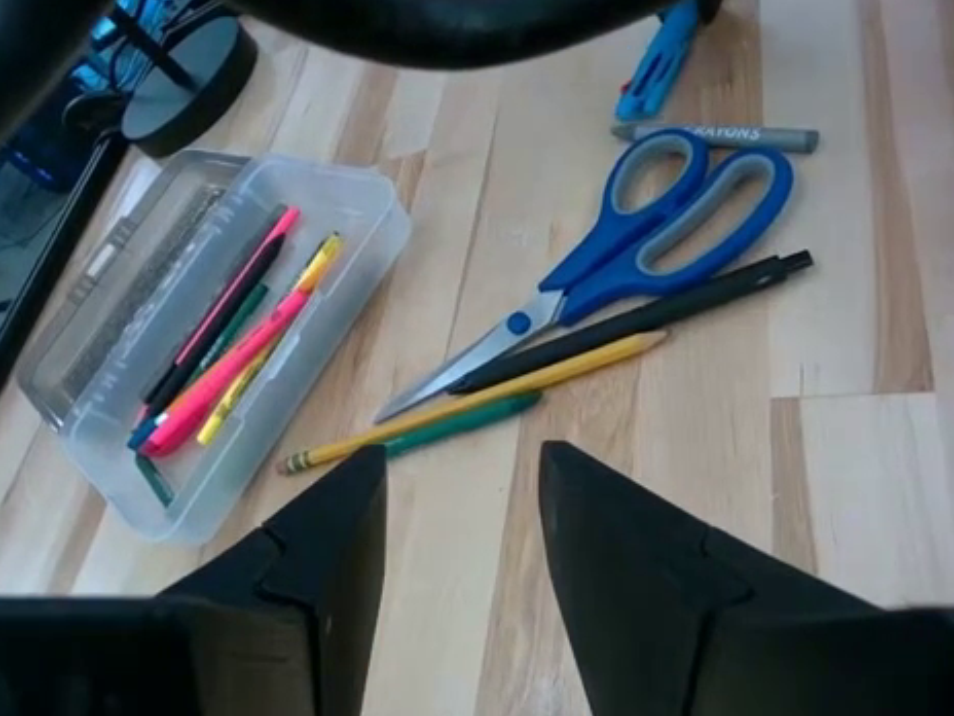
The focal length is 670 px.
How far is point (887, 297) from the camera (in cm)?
21.6
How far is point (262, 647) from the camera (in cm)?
4.4
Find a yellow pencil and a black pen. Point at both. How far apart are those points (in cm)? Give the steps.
Yellow pencil: at (640, 342), depth ≈ 25.2 cm
Black pen: at (767, 272), depth ≈ 23.4 cm
Difference across the image ≈ 4.6 cm
Depth difference = 25.2 - 23.4 = 1.8 cm
Distance = √(difference across the image² + depth difference²) = √(4.6² + 1.8²) = 4.9 cm
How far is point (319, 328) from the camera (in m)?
0.328
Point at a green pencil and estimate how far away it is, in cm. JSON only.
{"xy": [517, 404], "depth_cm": 27.0}
